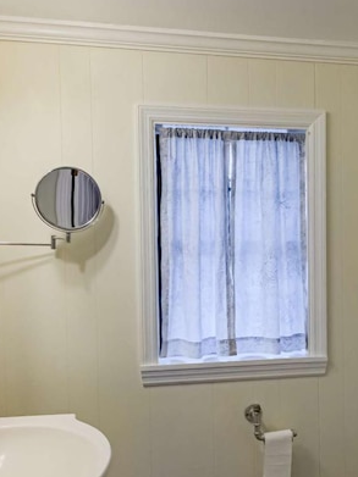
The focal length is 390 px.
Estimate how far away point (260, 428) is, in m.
1.517
